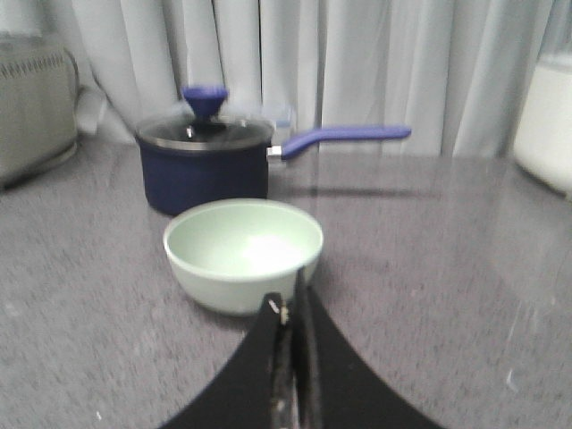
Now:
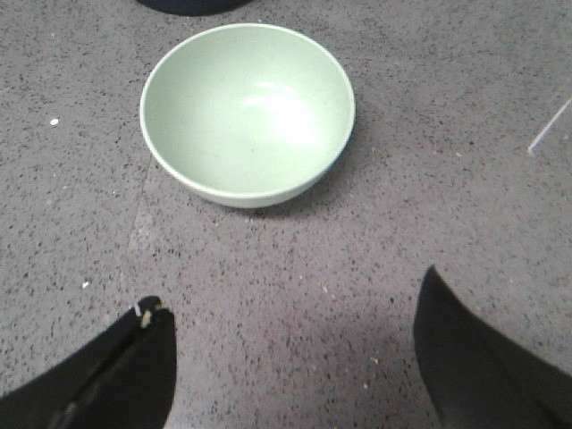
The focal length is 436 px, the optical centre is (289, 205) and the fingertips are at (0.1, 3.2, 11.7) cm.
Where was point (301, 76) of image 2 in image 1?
[283, 235]
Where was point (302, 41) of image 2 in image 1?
[283, 212]
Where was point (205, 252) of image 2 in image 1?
[200, 357]
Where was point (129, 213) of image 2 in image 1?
[137, 331]
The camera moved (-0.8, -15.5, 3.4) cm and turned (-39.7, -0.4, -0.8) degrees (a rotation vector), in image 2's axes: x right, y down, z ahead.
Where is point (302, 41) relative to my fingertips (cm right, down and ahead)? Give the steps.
In image 1: (283, 212)
Lens distortion: small
Without the rotation = (283, 212) rotated by (39.7, 0.4, 0.8) degrees = (287, -145)
Disparity in y = -145 - 41 = -186 px
Pixels from centre = -145 - 205 = -350 px
Depth = (focal length × move down - pixels from centre × move ahead) / disparity = (436 × (-15.5) - (-350) × 3.4) / (-186) = (-6758 - (-1190)) / (-186) = -5568 / (-186) = 29.9 cm
Right of the camera = (x - centre x) × depth / focal length = (302 - 289) × 29.9 / 436 = 0.9 cm
Down from the camera = (y - centre y) × depth / focal length = (41 - 205) × 29.9 / 436 = -11.2 cm
From the fingertips = (right, down, depth) - fingertips = (0.9, -11.2, 29.9) - (0.1, 3.2, 11.7) = (0.8, -14.4, 18.2) cm
If I closed now, would that point be between the fingertips? no
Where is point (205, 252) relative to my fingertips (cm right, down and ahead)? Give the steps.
In image 1: (200, 357)
Lens distortion: small
Without the rotation = (200, 357) rotated by (39.7, 0.4, 0.8) degrees = (203, 41)
Disparity in y = 41 - 252 = -211 px
Pixels from centre = 41 - 205 = -164 px
Depth = (focal length × move down - pixels from centre × move ahead) / disparity = (436 × (-15.5) - (-164) × 3.4) / (-211) = (-6758 - (-557.6)) / (-211) = -6200.4 / (-211) = 29.4 cm
Right of the camera = (x - centre x) × depth / focal length = (205 - 289) × 29.4 / 436 = -5.7 cm
Down from the camera = (y - centre y) × depth / focal length = (252 - 205) × 29.4 / 436 = 3.2 cm
From the fingertips = (right, down, depth) - fingertips = (-5.7, 3.2, 29.4) - (0.1, 3.2, 11.7) = (-5.8, 0.0, 17.7) cm
If I closed now, would that point be between the fingertips? no
